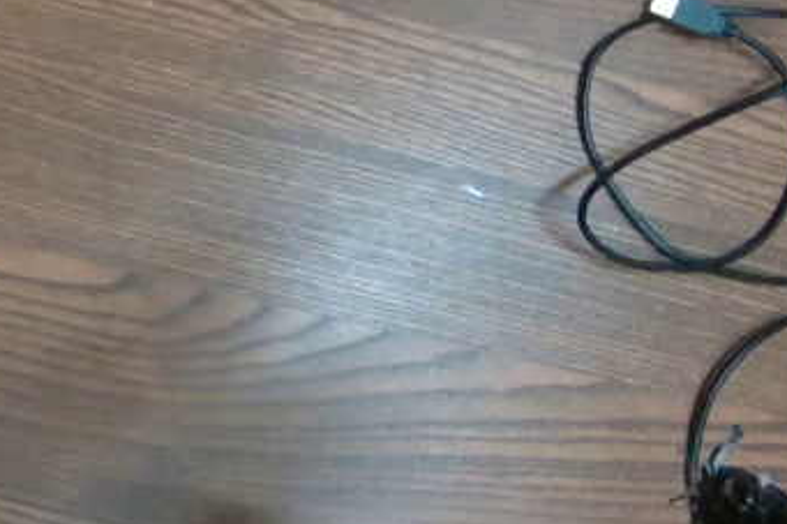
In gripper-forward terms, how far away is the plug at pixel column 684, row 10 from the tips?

34.3 cm

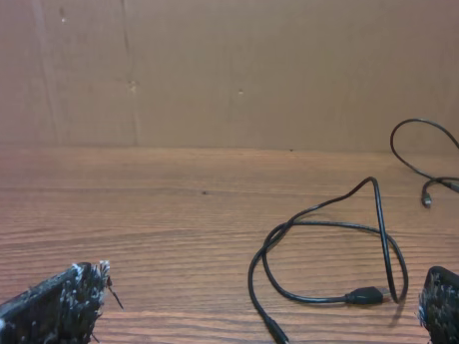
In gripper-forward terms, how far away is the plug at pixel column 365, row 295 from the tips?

15.8 cm

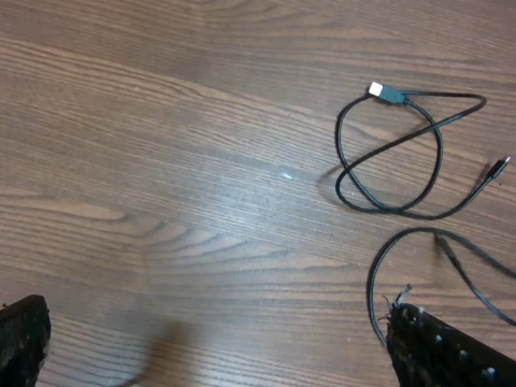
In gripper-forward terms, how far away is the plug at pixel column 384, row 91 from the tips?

34.4 cm

